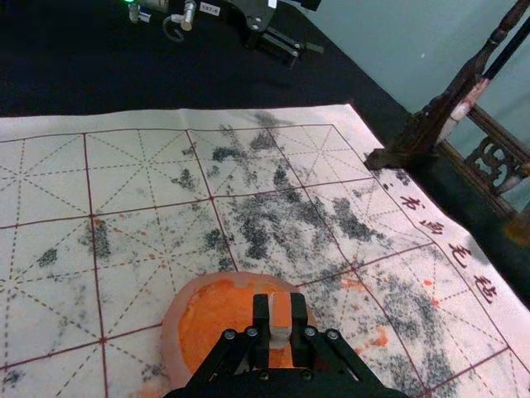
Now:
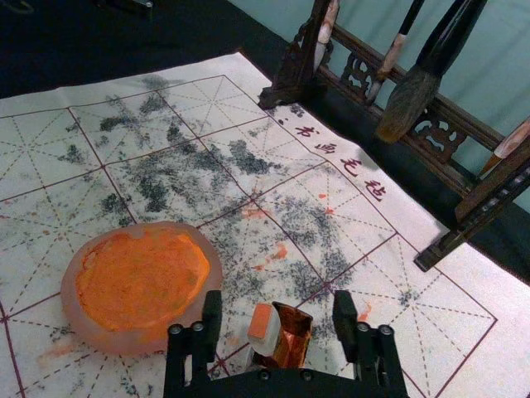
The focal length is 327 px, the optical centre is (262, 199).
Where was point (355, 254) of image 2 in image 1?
[461, 363]
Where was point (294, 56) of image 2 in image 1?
[417, 125]
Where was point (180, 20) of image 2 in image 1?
[296, 61]
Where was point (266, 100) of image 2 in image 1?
[375, 161]
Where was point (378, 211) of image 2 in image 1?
[487, 314]
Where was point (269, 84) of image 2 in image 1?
[377, 143]
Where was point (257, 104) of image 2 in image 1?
[364, 162]
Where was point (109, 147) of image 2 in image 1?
[219, 178]
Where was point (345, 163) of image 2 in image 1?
[454, 250]
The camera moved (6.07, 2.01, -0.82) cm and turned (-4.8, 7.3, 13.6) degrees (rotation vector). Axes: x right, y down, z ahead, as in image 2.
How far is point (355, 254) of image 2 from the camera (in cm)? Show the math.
In image 1: (461, 363)
Lens distortion: small
Without the rotation = (461, 363) rotated by (4.8, -7.3, -13.6) degrees = (429, 279)
Parallax in x = 429 - 355 = 74 px
Pixels from centre = 429 - 262 = 167 px
Depth = (focal length × move right - pixels from centre × move ahead) / parallax = (327 × 6.07 - 167 × (-0.82)) / 74 = (1984.89 - (-136.94)) / 74 = 2121.83 / 74 = 28.7 cm
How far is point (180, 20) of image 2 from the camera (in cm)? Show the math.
In image 1: (296, 61)
Lens distortion: small
Without the rotation = (296, 61) rotated by (4.8, -7.3, -13.6) degrees = (217, 28)
Parallax in x = 217 - 180 = 37 px
Pixels from centre = 217 - 262 = -45 px
Depth = (focal length × move right - pixels from centre × move ahead) / parallax = (327 × 6.07 - (-45) × (-0.82)) / 37 = (1984.89 - 36.9) / 37 = 1947.99 / 37 = 52.6 cm
